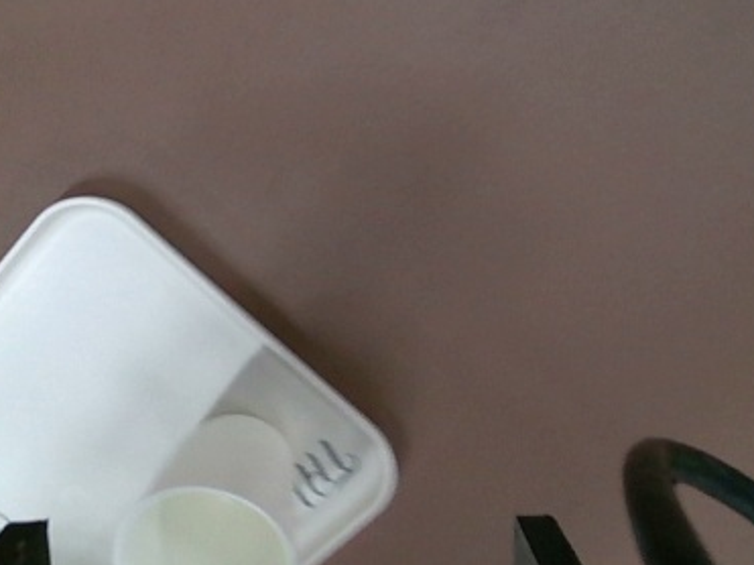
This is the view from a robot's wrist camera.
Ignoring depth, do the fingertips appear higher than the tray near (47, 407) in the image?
No.
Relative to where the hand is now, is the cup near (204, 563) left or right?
The answer is left.
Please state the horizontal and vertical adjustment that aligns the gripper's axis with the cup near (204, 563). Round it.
Aligning the claw with the cup near (204, 563) in the gripper frame takes 5 cm to the left and 11 cm down.
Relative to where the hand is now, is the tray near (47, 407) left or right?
The answer is left.
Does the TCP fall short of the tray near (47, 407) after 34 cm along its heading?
No
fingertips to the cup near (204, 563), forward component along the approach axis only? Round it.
19 cm from the fingertips.
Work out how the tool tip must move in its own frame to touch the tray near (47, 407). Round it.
The gripper should go 13 cm to the left, 5 cm down and 24 cm forward.
